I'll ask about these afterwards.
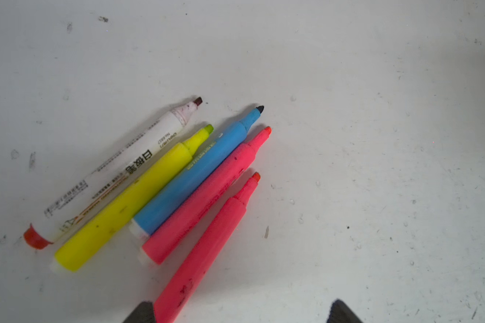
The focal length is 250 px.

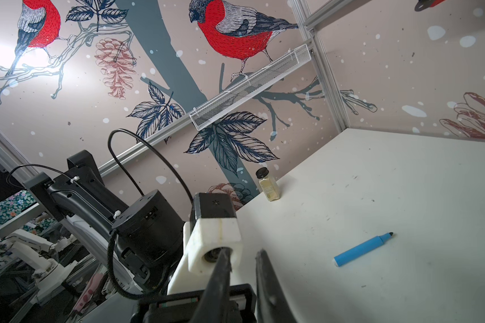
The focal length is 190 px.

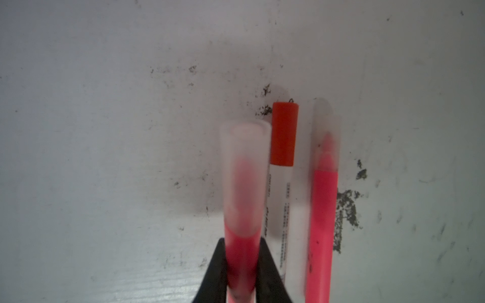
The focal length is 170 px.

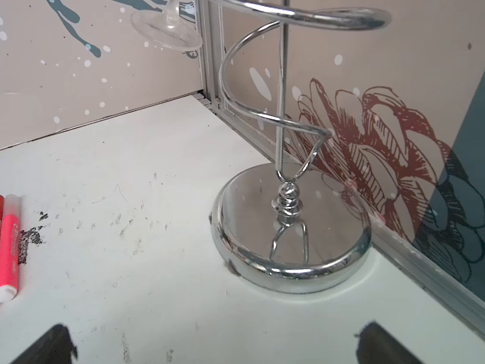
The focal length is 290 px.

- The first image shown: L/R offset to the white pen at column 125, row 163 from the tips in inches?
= 2.7 left
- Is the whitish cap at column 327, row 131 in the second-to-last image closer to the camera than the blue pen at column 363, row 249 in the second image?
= yes
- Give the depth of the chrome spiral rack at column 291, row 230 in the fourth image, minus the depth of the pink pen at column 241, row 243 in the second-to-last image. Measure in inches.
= 7.2
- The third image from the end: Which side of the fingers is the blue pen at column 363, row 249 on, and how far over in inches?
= 9.1 right
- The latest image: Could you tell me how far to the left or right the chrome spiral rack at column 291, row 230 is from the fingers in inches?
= 2.7 right
